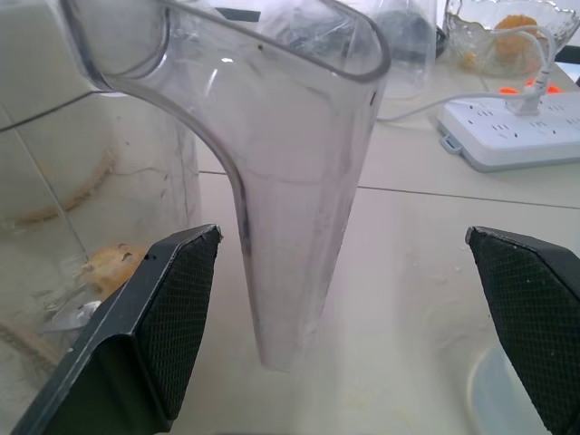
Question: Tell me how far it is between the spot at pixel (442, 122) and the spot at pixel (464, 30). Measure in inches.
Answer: Around 9.0 inches, point to point.

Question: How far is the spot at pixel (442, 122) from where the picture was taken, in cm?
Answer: 35.7 centimeters or so.

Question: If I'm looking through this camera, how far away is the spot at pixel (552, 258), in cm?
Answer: Depth: 7.2 centimeters.

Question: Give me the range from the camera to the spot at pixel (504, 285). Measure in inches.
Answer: It's about 3.2 inches away.

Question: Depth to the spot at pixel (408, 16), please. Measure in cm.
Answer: Approximately 42.1 centimeters.

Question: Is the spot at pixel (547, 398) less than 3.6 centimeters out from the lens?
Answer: No

